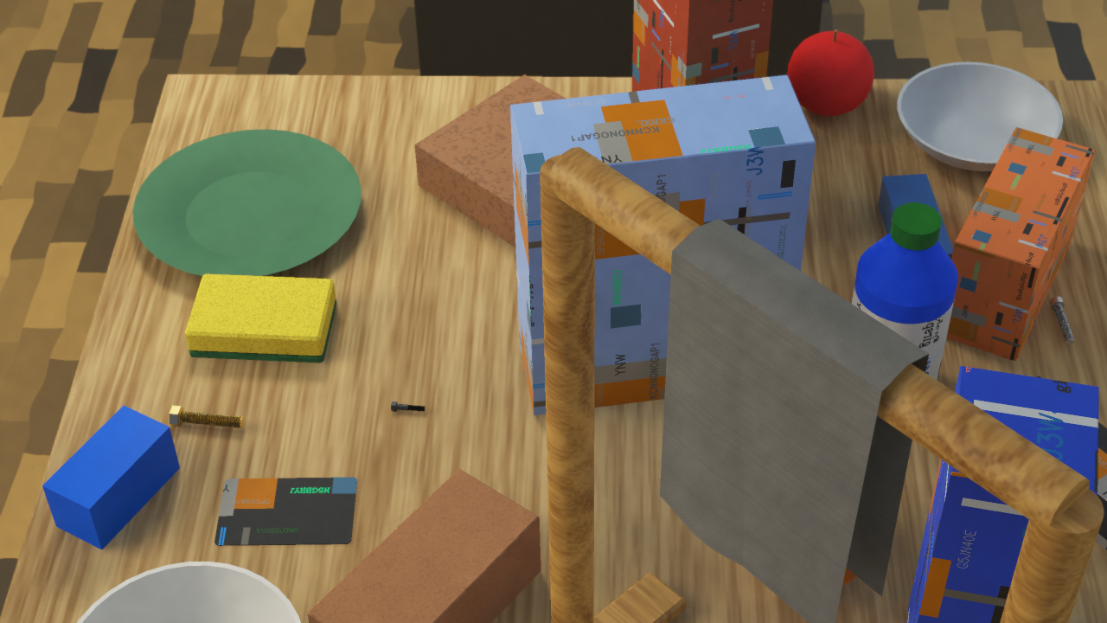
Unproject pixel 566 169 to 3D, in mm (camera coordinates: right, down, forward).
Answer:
(6, -60, 741)

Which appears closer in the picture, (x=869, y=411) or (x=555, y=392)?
(x=869, y=411)

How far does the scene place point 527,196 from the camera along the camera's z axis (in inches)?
40.66

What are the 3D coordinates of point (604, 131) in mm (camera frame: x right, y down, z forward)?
(30, -108, 1047)

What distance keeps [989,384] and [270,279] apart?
21.38 inches

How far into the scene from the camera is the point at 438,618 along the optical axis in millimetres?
988

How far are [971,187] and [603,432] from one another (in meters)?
0.38

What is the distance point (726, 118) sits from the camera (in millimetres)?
1054

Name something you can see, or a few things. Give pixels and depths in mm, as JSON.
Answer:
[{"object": "box", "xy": [1016, 240], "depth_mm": 1155}, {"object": "block", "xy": [111, 477], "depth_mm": 1083}]

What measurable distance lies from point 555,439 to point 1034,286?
432 mm

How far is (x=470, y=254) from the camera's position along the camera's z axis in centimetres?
128.3

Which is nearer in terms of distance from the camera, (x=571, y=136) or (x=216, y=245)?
(x=571, y=136)

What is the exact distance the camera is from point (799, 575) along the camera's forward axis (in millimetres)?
744

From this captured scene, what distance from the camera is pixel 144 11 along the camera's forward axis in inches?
118.28

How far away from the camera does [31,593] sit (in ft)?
3.51

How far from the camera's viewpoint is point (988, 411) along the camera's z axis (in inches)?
34.78

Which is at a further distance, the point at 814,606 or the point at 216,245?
the point at 216,245

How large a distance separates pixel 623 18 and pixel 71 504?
1.62 m
